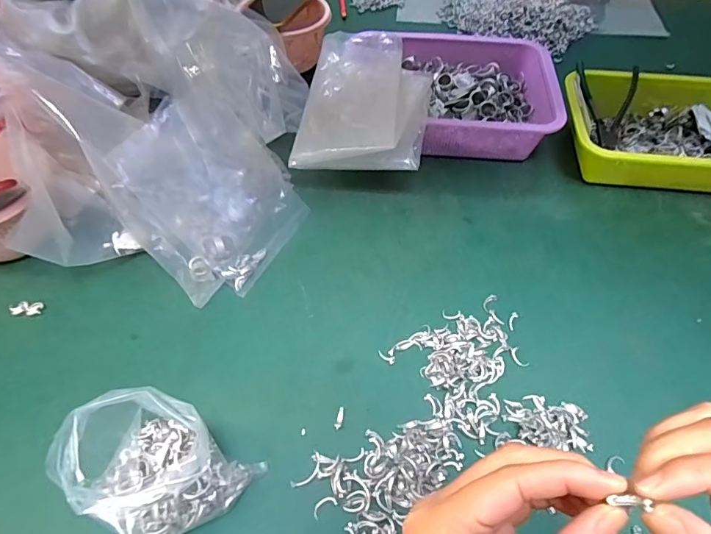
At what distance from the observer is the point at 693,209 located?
0.61 m

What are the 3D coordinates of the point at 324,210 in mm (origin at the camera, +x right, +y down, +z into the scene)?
(-40, -72, 604)

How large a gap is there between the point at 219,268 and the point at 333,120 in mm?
222

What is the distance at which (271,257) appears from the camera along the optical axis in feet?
1.84

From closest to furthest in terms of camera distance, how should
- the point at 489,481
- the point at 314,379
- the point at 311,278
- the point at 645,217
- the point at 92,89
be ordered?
the point at 489,481
the point at 314,379
the point at 311,278
the point at 645,217
the point at 92,89

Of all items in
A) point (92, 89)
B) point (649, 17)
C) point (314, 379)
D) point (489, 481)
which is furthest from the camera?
point (649, 17)

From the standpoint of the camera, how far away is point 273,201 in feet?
1.93

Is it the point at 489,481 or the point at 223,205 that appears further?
the point at 223,205

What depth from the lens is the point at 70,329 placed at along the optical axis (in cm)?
50.5

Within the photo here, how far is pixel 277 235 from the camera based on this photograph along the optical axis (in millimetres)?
575

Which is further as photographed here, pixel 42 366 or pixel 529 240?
pixel 529 240

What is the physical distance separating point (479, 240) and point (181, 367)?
36.6cm

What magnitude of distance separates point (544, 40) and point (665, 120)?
0.28 m

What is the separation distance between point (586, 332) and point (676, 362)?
0.297 ft

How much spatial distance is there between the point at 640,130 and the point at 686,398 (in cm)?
41.4

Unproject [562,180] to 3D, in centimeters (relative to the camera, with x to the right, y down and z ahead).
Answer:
(28.6, -11.9, 63.7)

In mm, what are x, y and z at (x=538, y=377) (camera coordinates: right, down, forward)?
(182, 110, 460)

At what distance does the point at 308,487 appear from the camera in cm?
40.5

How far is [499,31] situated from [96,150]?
0.72 meters

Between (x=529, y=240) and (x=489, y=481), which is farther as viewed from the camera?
(x=529, y=240)

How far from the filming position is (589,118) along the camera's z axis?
2.181 feet

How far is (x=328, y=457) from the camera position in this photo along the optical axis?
0.42 meters

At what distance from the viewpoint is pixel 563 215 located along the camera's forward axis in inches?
23.50
